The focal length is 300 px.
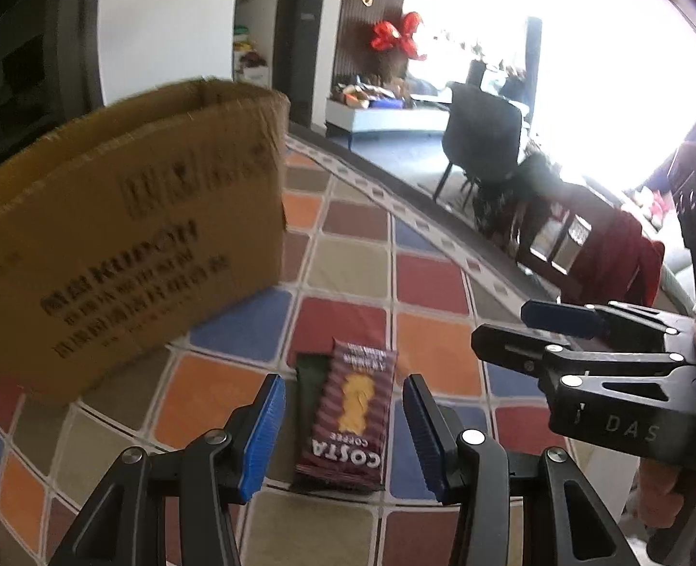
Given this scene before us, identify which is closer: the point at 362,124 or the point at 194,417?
the point at 194,417

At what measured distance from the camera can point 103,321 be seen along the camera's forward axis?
5.10 inches

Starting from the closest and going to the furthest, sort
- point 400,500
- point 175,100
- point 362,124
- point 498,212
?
1. point 400,500
2. point 175,100
3. point 498,212
4. point 362,124

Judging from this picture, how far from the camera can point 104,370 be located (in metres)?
0.148

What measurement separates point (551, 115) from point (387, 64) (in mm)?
2380

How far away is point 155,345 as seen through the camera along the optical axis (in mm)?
176

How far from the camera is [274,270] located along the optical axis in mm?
220

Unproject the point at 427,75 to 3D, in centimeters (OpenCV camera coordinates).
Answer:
(83.3, -220.2, 248.7)

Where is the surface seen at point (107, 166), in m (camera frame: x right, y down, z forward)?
(-0.101, -0.052, 0.088)

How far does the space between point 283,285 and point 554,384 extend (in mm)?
206

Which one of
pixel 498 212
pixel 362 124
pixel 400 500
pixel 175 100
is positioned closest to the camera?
pixel 400 500

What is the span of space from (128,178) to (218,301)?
0.115 meters

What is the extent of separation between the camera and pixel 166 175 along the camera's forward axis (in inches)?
4.47

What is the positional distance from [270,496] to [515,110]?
1.266 metres

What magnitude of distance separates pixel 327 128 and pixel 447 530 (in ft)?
8.973

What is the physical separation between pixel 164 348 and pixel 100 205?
0.124 meters

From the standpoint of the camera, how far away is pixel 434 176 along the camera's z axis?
2.159 m

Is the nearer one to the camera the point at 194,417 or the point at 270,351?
the point at 194,417

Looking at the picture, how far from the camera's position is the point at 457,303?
0.251 meters

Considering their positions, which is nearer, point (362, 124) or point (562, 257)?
point (562, 257)

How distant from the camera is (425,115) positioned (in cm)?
243.6

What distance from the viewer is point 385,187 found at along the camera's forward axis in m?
0.377

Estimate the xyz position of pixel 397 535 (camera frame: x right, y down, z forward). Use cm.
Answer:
(2.9, 14.1, 12.1)
